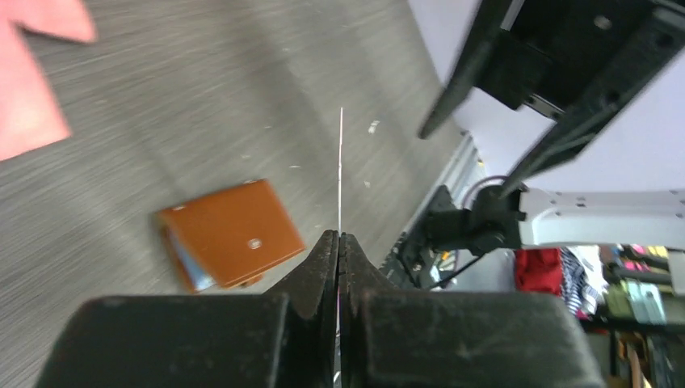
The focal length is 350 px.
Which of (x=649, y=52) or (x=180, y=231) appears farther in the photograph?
(x=180, y=231)

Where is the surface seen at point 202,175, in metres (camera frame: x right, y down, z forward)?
(-0.121, -0.018, 0.302)

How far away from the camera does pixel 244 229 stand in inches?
11.48

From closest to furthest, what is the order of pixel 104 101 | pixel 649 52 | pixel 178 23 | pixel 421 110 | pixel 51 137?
pixel 649 52, pixel 51 137, pixel 104 101, pixel 178 23, pixel 421 110

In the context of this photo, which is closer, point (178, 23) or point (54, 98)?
point (54, 98)

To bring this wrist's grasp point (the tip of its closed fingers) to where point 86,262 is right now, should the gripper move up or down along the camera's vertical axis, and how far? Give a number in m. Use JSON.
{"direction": "down", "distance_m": 0.027}

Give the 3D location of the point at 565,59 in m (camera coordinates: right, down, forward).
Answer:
(0.144, -0.088, 0.223)

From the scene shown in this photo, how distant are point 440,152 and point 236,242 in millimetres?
474

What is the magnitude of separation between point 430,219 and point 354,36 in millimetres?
297

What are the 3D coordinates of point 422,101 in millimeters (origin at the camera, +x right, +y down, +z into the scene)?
(144, -171, 629)

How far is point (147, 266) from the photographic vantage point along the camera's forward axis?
25.9cm

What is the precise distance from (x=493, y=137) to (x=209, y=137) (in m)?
0.631

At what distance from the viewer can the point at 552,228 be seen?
43.1 cm

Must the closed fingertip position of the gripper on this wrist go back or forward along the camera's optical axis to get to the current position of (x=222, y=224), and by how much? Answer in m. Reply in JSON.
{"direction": "forward", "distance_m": 0.134}

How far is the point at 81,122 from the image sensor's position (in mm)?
242

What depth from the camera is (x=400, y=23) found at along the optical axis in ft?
2.026

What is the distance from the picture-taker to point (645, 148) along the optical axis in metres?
0.611

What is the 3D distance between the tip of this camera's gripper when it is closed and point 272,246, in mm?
162

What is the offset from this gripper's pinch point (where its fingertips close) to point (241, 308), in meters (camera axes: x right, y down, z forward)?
(-0.007, -0.007, -0.116)

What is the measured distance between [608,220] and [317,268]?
17.07 inches

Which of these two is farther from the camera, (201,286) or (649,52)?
(201,286)

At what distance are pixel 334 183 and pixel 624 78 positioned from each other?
291 mm

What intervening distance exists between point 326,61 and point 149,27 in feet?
0.713

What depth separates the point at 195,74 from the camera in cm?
31.2

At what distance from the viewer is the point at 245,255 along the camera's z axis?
10.89 inches

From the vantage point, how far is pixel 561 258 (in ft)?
2.773

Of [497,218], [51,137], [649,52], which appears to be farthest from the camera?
[497,218]
